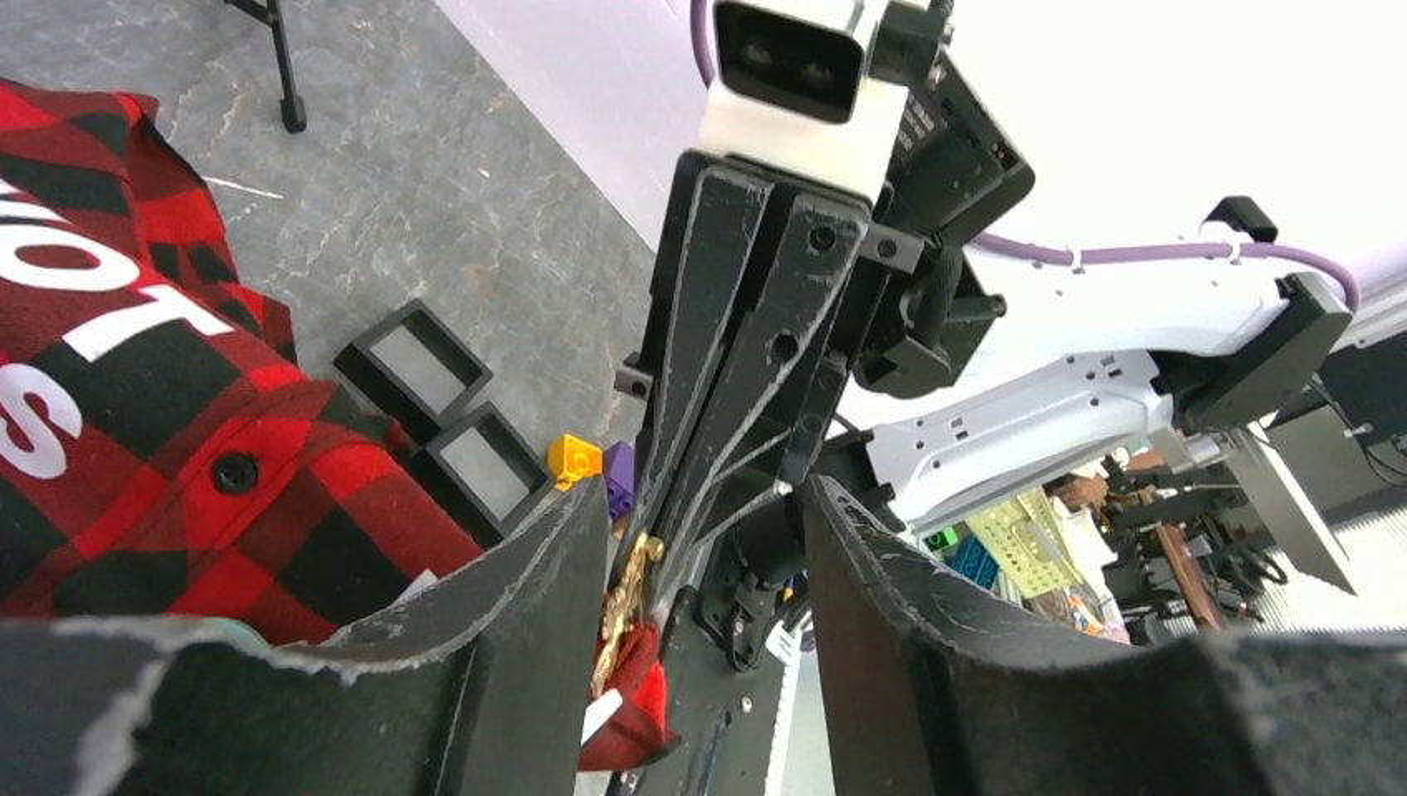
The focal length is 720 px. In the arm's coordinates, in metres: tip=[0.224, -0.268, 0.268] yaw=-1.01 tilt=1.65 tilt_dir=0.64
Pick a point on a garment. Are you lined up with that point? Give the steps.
Garment: pixel (213, 498)
Where the gripper would land if lowered straight down: (246, 792)
Gap right in the picture ≈ -0.069 m
Gap up in the picture ≈ 0.044 m
Picture right, in the arm's axes = (cos(yaw), sin(yaw)) = (cos(-1.01), sin(-1.01)) = (0.532, -0.847)
Picture up, in the arm's axes = (-sin(yaw), cos(yaw)) = (0.847, 0.532)
Move = gap right × picture right + gap up × picture up = -0.069 × (0.532, -0.847) + 0.044 × (0.847, 0.532) = (0.001, 0.082) m
New position = tip + move = (0.224, -0.268) + (0.001, 0.082) = (0.225, -0.186) m
Distance to move = √(0.001² + 0.082²) = 0.082 m
Lined up (within 0.02 m)? 0.082 ≥ 0.02, so no
